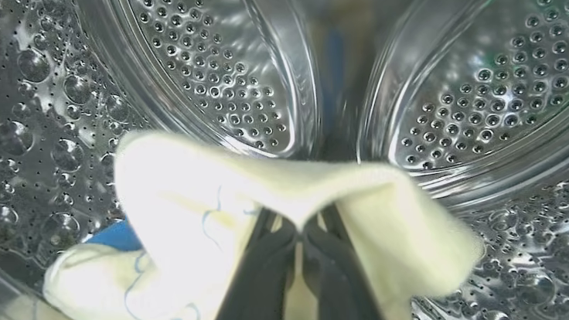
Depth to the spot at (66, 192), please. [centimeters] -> 28.0 cm
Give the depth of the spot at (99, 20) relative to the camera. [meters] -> 0.332 m
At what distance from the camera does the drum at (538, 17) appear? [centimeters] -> 29.0 cm
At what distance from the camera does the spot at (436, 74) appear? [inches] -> 13.2 in
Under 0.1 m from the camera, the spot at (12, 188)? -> no
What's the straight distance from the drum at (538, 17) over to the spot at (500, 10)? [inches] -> 1.2 in
